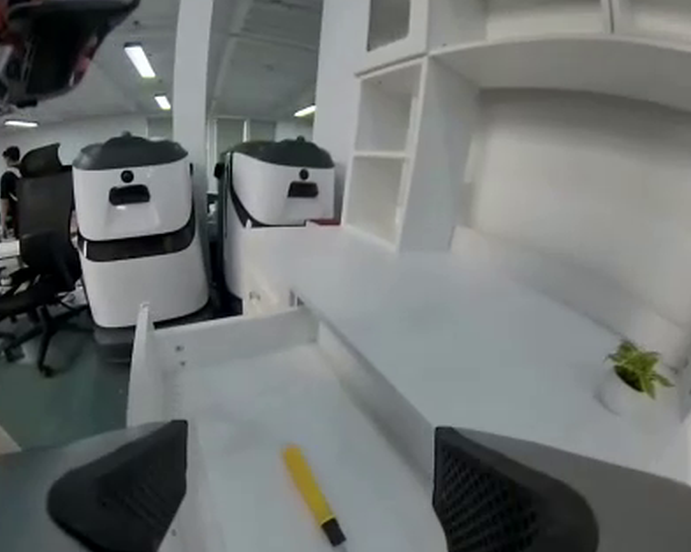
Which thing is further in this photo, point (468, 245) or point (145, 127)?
point (145, 127)

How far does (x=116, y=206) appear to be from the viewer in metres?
0.837

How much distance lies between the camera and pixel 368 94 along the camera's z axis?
784 millimetres

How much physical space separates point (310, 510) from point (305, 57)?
4506 millimetres

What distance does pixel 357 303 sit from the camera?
0.414 m

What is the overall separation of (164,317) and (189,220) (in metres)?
0.482

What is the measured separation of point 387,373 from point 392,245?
20.34 inches

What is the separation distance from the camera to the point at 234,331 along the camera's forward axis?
39.9cm

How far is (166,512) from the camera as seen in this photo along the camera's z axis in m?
0.052

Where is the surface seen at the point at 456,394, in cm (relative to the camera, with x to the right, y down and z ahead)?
(11.7, 11.9, 25.2)

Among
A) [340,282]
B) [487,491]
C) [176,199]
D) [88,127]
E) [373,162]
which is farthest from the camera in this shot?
[88,127]

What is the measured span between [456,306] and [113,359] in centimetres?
150.8

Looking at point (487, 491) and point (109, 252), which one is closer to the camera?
point (487, 491)

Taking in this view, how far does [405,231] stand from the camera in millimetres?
713

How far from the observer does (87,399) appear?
2.624ft

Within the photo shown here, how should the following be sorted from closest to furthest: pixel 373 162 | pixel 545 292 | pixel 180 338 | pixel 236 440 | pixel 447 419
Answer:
pixel 447 419 < pixel 236 440 < pixel 180 338 < pixel 545 292 < pixel 373 162

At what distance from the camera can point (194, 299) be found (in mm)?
1197

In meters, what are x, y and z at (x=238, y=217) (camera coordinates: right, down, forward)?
(-0.531, -0.305, 1.258)

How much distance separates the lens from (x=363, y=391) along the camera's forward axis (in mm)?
389

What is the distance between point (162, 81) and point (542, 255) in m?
5.503

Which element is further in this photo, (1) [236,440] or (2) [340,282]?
(2) [340,282]

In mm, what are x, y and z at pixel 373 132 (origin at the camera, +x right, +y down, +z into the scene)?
(101, -479, 849)

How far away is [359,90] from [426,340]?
79.5 centimetres
